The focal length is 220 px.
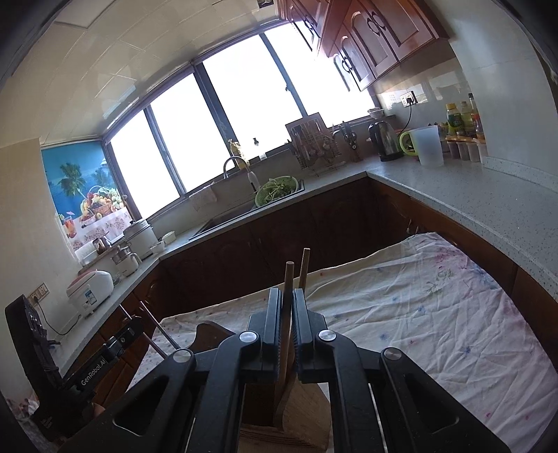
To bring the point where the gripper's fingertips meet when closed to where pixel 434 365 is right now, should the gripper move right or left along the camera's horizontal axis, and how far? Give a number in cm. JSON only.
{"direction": "right", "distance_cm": 19.0}

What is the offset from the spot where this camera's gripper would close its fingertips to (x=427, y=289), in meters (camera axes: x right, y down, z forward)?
(0.246, 0.050, 0.172)

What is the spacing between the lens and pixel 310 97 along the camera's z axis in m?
1.505

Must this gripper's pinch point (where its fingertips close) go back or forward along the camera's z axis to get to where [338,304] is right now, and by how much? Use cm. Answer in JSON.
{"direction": "forward", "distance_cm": 24.7}

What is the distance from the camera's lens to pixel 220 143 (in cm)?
171.3

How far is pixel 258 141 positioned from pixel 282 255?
0.936 m

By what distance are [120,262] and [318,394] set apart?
5.184 ft

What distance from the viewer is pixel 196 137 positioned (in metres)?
1.699

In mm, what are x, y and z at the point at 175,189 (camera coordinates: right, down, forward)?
(-1063, -489, 1881)

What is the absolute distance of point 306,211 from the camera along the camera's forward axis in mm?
1137

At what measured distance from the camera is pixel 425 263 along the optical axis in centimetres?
34.8

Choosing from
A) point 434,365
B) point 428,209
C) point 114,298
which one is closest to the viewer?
point 434,365

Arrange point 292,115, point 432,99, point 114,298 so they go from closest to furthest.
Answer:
point 432,99
point 114,298
point 292,115

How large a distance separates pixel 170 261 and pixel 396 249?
53.66 inches

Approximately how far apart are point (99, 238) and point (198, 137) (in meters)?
1.265

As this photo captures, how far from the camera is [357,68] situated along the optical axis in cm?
96.3

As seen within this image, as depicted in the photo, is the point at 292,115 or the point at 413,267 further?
the point at 292,115

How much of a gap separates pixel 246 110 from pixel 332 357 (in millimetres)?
1922

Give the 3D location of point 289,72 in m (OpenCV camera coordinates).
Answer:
(0.055, -1.421, 1.423)

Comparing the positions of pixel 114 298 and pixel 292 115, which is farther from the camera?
pixel 292 115

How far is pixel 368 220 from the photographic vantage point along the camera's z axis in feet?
3.710

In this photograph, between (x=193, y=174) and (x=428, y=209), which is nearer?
(x=428, y=209)

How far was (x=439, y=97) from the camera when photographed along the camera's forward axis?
2.321 feet

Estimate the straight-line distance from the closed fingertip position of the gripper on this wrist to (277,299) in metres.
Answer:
0.021

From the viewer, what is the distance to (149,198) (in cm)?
192.9

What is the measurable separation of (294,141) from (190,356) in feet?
4.778

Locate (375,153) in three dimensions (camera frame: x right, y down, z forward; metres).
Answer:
(0.657, -0.614, 1.352)
